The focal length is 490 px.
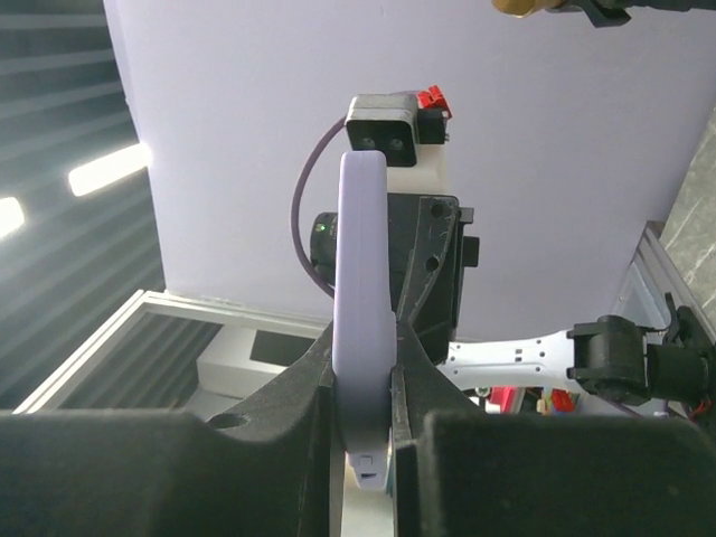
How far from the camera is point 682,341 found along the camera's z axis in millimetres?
569

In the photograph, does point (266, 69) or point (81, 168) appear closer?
point (266, 69)

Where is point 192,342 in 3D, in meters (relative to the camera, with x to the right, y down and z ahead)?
(-1.256, 0.569, 3.813)

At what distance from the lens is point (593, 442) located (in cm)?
3.2

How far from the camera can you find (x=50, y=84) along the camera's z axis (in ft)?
8.335

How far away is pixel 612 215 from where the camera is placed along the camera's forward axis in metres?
0.744

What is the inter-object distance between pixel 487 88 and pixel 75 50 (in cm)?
275.0

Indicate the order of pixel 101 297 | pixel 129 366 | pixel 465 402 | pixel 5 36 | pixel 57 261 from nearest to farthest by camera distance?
pixel 465 402 → pixel 5 36 → pixel 57 261 → pixel 101 297 → pixel 129 366

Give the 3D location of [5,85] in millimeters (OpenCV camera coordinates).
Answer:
(-1619, -842, 2328)

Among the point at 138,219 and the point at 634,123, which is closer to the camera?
the point at 634,123

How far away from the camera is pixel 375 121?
282mm

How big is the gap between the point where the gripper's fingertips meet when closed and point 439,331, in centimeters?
14.9

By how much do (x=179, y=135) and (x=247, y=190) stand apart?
0.144 m

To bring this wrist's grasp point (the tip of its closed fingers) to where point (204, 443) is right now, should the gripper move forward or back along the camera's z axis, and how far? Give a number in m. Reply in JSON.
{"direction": "back", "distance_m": 0.107}

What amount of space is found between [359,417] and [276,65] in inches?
28.86

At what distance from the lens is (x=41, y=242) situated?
99.43 inches

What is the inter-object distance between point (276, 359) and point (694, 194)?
2.904 feet

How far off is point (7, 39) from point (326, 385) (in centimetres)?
296.3

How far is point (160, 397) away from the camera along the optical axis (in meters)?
3.478

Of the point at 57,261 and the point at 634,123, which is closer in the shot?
the point at 634,123

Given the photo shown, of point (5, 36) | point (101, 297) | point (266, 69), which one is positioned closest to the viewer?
point (266, 69)

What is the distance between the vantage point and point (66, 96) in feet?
8.607

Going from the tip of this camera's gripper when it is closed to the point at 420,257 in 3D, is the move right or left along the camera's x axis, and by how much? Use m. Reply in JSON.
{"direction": "right", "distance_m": 0.031}

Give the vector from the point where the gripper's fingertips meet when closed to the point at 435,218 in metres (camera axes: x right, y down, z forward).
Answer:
(0.041, -0.048, 0.136)

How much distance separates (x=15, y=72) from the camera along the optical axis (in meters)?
2.369

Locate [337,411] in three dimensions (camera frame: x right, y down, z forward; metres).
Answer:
(-0.004, 0.030, 0.103)

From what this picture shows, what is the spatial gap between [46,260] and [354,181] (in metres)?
2.892
